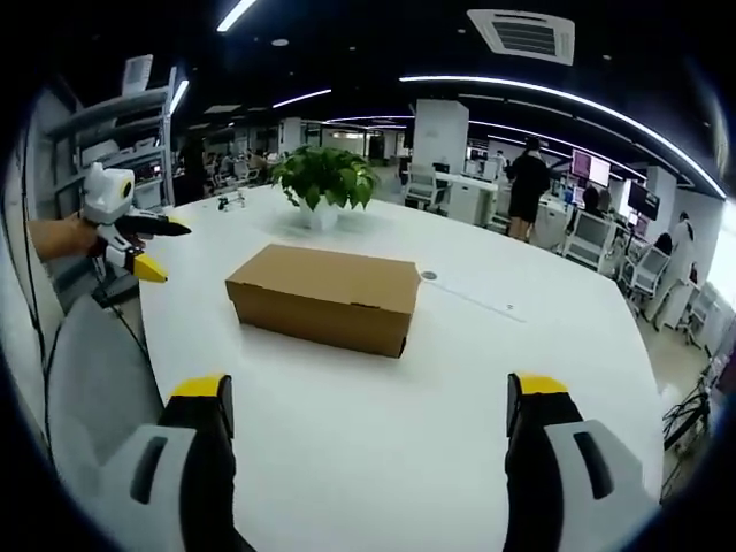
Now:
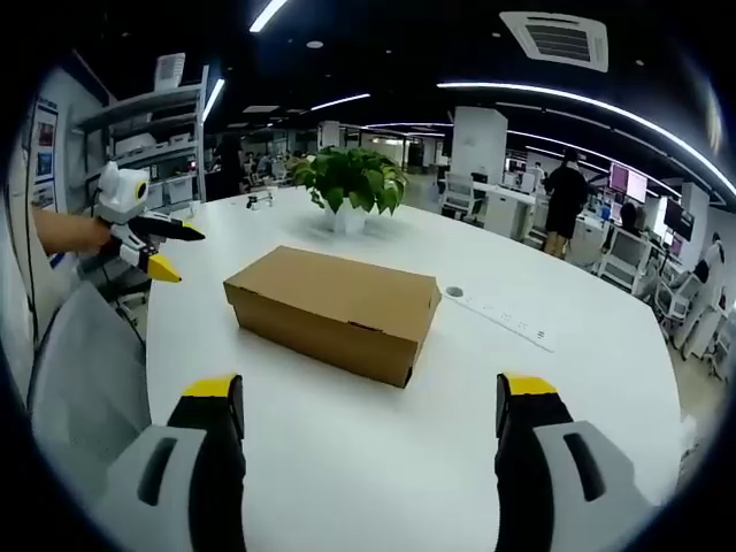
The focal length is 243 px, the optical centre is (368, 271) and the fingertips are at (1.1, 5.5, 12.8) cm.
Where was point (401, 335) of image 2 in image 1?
[397, 310]
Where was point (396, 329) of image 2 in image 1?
[390, 306]
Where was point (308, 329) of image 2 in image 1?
[308, 315]
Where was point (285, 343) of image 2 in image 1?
[285, 331]
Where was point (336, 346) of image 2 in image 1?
[334, 328]
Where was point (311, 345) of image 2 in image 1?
[309, 330]
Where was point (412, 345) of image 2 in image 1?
[406, 317]
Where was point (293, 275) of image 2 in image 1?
[290, 269]
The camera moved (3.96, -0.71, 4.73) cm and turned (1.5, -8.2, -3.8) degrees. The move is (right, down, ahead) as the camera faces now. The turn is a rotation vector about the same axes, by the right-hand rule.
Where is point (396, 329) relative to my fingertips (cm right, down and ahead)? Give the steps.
Match in image 1: (390, 306)
Lens distortion: small
Corrected for the turn = (390, 306) rotated by (-1.5, 8.2, 3.8) degrees = (423, 316)
Shift in x = 423 − 396 = 27 px
Pixels from centre = 423 − 368 = 55 px
Depth = (focal length × move right − pixels from centre × move ahead) ÷ shift = (243 × 3.96 − 55 × 4.73) ÷ 27 = (962.28 − 260.15) ÷ 27 = 702.13 ÷ 27 = 26.0 cm
Right of the camera ≈ 3.0 cm
Down from the camera ≈ 6.4 cm
Offset = (right, down, depth) − fingertips = (3.0, 6.4, 26.0) − (1.1, 5.5, 12.8) = (1.9, 0.9, 13.2) cm
Between the fingers? no
